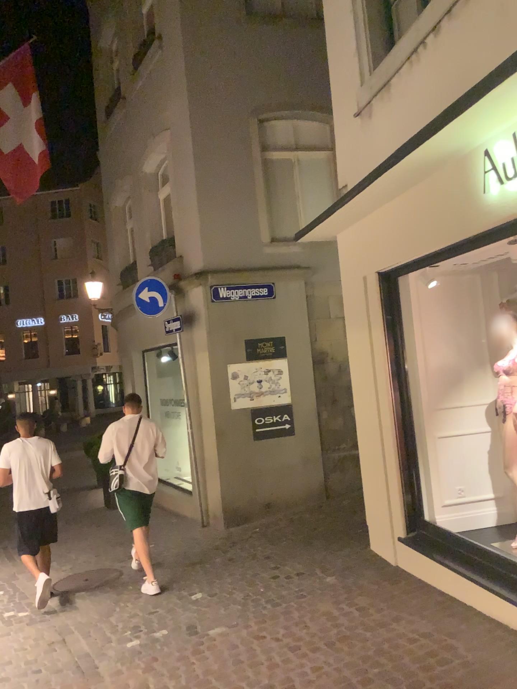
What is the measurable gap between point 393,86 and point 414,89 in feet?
1.24

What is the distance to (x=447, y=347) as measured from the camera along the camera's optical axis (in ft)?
15.9

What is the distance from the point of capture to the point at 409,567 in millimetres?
4570

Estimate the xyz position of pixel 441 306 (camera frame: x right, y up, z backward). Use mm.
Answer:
(1554, 254, -4832)

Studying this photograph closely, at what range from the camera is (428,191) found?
12.8 ft

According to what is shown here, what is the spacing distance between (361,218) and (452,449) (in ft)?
6.84

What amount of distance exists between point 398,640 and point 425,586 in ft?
2.75

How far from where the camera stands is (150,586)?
4.99 m

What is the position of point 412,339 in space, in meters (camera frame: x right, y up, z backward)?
(1.32, -0.02, -4.89)

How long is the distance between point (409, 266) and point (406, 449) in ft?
5.40

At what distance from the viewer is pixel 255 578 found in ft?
16.4

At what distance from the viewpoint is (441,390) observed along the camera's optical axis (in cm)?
486

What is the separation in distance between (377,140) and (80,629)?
177 inches

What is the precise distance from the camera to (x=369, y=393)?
500 centimetres

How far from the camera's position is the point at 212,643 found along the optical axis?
3.89 meters

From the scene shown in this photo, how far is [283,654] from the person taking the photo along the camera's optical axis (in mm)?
3611

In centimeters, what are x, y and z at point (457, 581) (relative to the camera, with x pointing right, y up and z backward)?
(139, -170, -398)
